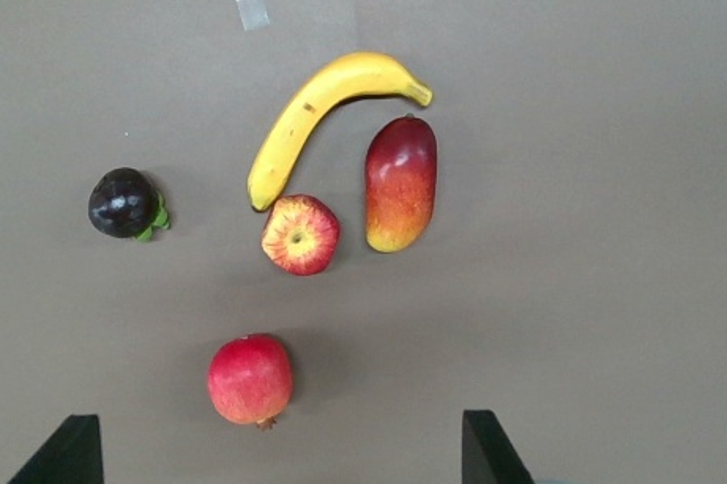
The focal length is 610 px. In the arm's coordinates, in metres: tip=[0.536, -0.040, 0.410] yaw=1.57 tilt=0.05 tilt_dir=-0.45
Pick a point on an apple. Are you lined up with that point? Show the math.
Apple: pixel (300, 234)
Going straight down, the gripper lands at: (322, 210)
Error right in the image ≈ -0.019 m
Error up in the image ≈ -0.018 m
Image right, in the arm's axes = (cos(yaw), sin(yaw)) = (cos(1.57), sin(1.57)) = (0.001, 1.000)
Image up, in the arm's axes = (-sin(yaw), cos(yaw)) = (-1.000, 0.001)
Move = error right * image right + error up * image up = -0.019 * (0.001, 1.000) + (-0.018) * (-1.000, 0.001) = (0.018, -0.019) m
New position = tip + move = (0.536, -0.040) + (0.018, -0.019) = (0.554, -0.059) m
Length of the move = sqrt(0.018^2 + (-0.019)^2) = 0.026 m
Lined up (within 0.02 m)? 0.026 >= 0.02, so no
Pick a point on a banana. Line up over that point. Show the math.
Banana: pixel (363, 73)
Going straight down, the gripper lands at: (322, 210)
Error right in the image ≈ 0.037 m
Error up in the image ≈ 0.118 m
Image right, in the arm's axes = (cos(yaw), sin(yaw)) = (cos(1.57), sin(1.57)) = (0.001, 1.000)
Image up, in the arm's axes = (-sin(yaw), cos(yaw)) = (-1.000, 0.001)
Move = error right * image right + error up * image up = 0.037 * (0.001, 1.000) + 0.118 * (-1.000, 0.001) = (-0.118, 0.037) m
New position = tip + move = (0.536, -0.040) + (-0.118, 0.037) = (0.418, -0.003) m
Length of the move = sqrt((-0.118)^2 + 0.037^2) = 0.124 m
Lined up before the move (within 0.02 m)? 0.124 >= 0.02, so no
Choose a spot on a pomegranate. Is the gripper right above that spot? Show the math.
Pomegranate: pixel (248, 369)
Going straight down, the gripper lands at: (322, 210)
Error right in the image ≈ -0.067 m
Error up in the image ≈ -0.139 m
Image right, in the arm's axes = (cos(yaw), sin(yaw)) = (cos(1.57), sin(1.57)) = (0.001, 1.000)
Image up, in the arm's axes = (-sin(yaw), cos(yaw)) = (-1.000, 0.001)
Move = error right * image right + error up * image up = -0.067 * (0.001, 1.000) + (-0.139) * (-1.000, 0.001) = (0.139, -0.067) m
New position = tip + move = (0.536, -0.040) + (0.139, -0.067) = (0.675, -0.107) m
Length of the move = sqrt(0.139^2 + (-0.067)^2) = 0.154 m
Lined up (within 0.02 m)? 0.154 >= 0.02, so no
